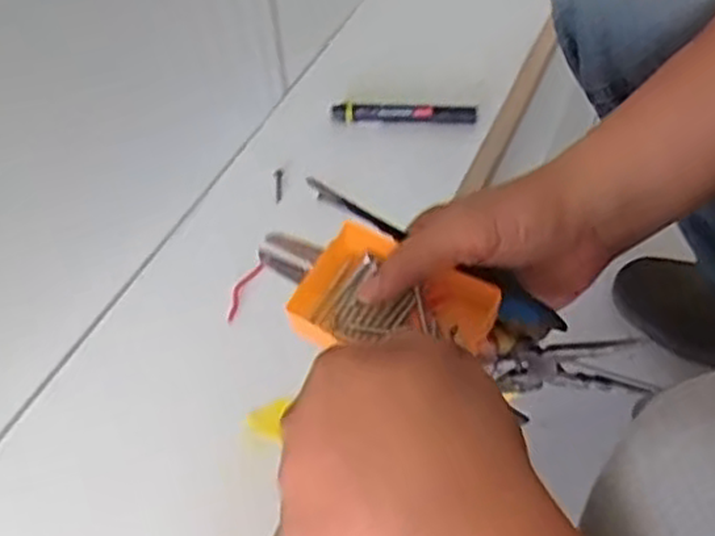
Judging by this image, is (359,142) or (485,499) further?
(359,142)

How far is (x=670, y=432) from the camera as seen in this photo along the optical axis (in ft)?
0.830

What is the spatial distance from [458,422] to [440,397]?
0.043 feet

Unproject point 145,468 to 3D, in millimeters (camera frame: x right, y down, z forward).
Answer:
(-144, 136, 543)

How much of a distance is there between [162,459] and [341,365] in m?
0.285

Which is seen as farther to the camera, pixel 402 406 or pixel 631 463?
pixel 402 406

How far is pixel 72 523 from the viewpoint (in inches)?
20.01

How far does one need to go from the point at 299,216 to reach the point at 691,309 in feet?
1.160

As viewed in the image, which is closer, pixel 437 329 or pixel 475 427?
pixel 475 427

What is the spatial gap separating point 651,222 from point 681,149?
0.040 metres

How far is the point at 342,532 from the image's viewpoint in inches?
11.39

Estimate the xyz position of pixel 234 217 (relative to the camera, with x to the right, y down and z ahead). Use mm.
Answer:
(-99, -41, 641)

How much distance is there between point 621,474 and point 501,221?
15.2 centimetres

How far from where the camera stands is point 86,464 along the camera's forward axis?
531mm

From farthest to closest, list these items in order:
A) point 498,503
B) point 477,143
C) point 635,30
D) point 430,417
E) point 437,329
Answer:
1. point 477,143
2. point 635,30
3. point 437,329
4. point 430,417
5. point 498,503

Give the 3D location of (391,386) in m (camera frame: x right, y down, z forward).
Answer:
(0.012, 0.044, 0.298)

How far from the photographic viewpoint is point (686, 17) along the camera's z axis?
47.0 centimetres

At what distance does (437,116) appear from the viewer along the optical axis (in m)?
0.690

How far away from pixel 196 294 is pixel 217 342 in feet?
0.133

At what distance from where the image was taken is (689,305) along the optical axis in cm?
70.2

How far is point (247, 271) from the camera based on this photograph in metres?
0.610

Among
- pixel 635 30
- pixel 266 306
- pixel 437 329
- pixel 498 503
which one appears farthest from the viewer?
pixel 266 306

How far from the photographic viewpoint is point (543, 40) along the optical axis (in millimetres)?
748
